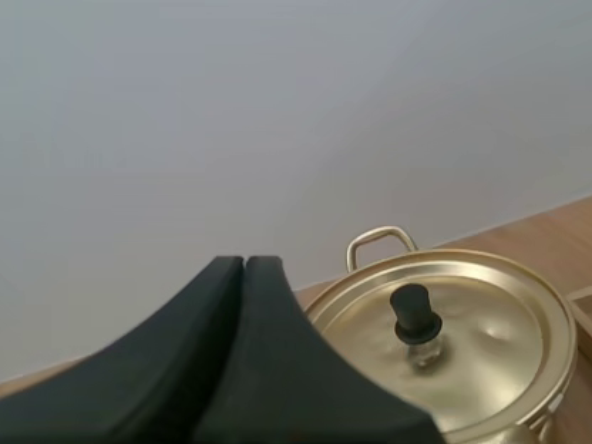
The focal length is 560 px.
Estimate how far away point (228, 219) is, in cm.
50.3
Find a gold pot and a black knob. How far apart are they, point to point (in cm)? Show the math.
Gold pot: pixel (490, 373), depth ≈ 28.5 cm
Black knob: pixel (417, 326), depth ≈ 31.2 cm
Difference across the image ≈ 3.6 cm
Depth difference = 31.2 - 28.5 = 2.7 cm
Total distance = sqrt(difference across the image^2 + depth difference^2) = sqrt(3.6^2 + 2.7^2) = 4.5 cm
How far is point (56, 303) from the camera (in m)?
0.510
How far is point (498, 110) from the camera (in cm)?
49.9
